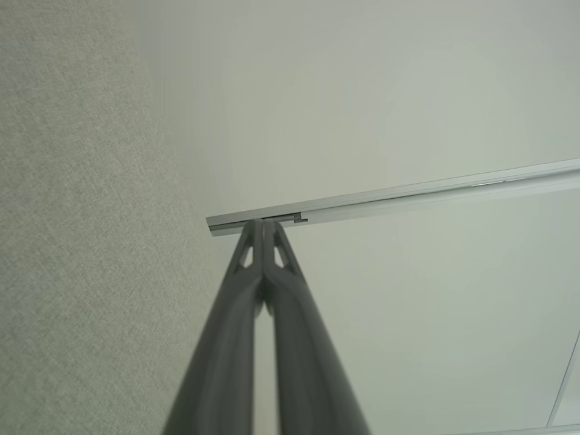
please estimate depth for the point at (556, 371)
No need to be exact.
The point at (556, 371) sits about 92 centimetres away.
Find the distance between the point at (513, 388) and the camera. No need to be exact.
I'd say 96 centimetres.
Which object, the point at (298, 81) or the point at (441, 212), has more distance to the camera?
The point at (441, 212) is further.
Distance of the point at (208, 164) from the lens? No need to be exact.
Roughly 69 centimetres from the viewpoint.
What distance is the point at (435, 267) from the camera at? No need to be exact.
Roughly 80 centimetres.
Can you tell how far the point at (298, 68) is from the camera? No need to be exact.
The camera is 60 centimetres from the point at (298, 68).
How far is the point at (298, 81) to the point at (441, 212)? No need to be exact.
It's about 46 centimetres.
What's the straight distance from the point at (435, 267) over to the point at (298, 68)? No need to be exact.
61 centimetres
